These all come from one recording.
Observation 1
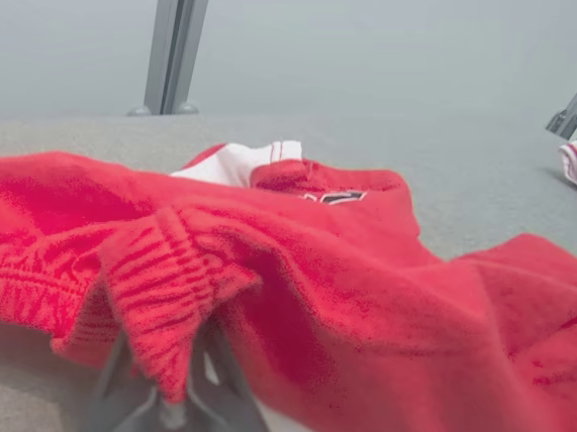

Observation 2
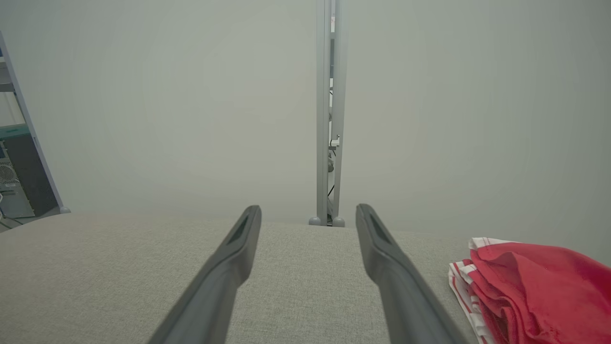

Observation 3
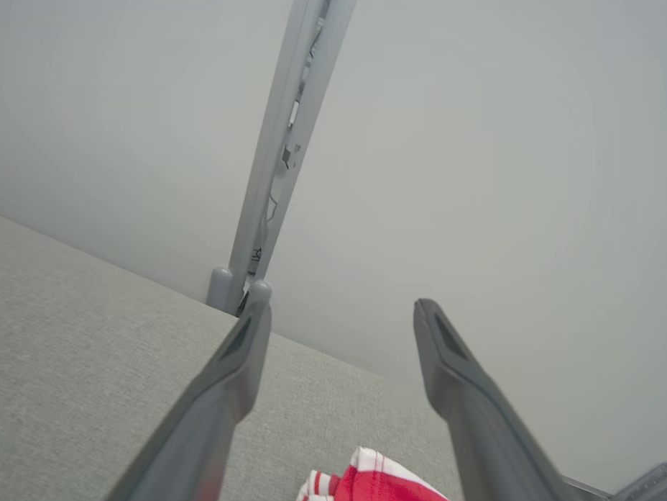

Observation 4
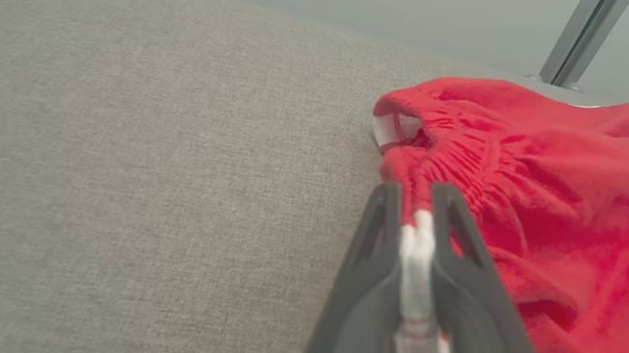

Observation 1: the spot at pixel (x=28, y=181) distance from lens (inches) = 7
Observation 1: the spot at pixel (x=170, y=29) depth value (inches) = 26
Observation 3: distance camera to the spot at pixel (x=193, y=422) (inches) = 3
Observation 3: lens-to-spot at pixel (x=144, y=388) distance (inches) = 11
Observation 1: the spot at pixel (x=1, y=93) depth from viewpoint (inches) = 22
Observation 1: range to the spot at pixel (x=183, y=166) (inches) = 13
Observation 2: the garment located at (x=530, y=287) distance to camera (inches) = 8
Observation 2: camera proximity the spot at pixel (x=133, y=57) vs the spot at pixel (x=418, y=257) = spot at pixel (x=418, y=257)
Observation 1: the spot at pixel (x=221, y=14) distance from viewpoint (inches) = 28
